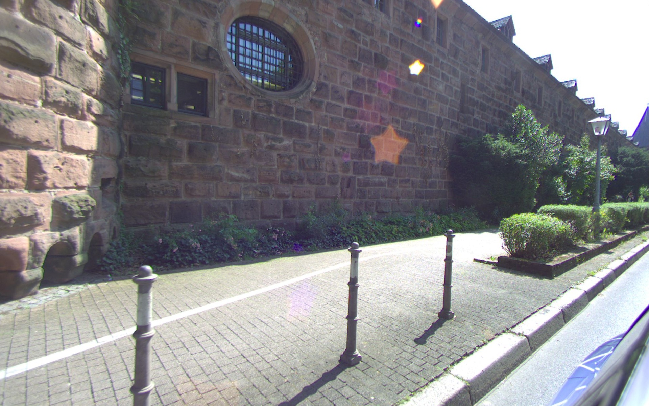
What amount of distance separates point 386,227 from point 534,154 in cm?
989

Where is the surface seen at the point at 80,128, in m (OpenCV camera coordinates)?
(-2.99, -0.85, 4.18)

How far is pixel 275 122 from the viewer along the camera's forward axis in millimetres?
8199

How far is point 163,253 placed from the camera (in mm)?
5690

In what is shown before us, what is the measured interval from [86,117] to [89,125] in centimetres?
9

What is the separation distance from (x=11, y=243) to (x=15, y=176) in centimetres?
65

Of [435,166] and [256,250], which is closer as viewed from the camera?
[256,250]

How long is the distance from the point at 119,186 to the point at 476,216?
39.7ft

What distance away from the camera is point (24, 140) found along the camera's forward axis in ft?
11.3

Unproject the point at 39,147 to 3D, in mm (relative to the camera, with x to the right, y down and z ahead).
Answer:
(-3065, -545, 3665)

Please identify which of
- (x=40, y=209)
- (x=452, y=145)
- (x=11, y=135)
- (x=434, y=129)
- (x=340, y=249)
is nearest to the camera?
(x=11, y=135)

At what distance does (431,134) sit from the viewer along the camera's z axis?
13.0 metres

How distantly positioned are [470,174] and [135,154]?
12.2 meters

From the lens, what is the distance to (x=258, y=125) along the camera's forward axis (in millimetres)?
7917

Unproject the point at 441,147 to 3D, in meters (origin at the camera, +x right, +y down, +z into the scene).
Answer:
(4.87, -1.99, 13.40)

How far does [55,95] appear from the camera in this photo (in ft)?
12.5

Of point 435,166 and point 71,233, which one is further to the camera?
point 435,166

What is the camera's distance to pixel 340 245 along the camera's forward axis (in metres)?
7.82

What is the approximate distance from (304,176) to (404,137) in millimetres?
4673

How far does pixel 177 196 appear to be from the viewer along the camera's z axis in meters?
6.78

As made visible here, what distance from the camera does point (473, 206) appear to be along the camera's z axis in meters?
15.3

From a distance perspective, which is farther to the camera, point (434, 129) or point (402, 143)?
point (434, 129)

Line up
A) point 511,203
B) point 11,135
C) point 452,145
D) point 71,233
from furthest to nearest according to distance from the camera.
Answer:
point 511,203 → point 452,145 → point 71,233 → point 11,135
